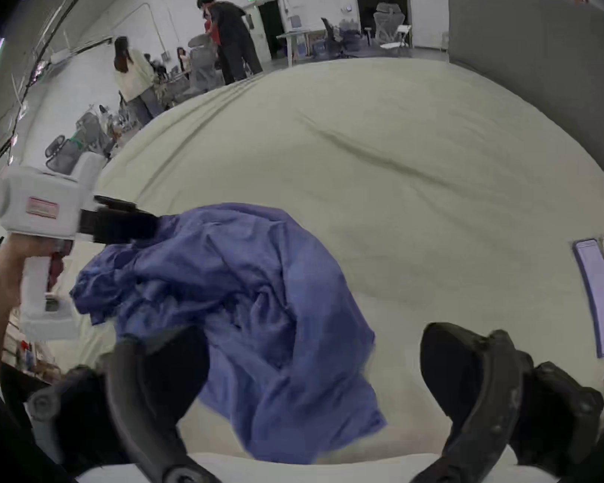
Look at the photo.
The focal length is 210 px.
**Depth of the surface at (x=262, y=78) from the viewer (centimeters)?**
~77.0 centimeters.

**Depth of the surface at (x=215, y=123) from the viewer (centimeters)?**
~49.5 centimeters.

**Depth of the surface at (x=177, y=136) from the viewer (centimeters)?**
~53.6 centimeters.

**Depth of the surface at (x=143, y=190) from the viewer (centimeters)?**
~38.3 centimeters.

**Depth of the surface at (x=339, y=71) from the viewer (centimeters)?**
~61.2 centimeters.

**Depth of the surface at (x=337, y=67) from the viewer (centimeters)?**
~66.8 centimeters.

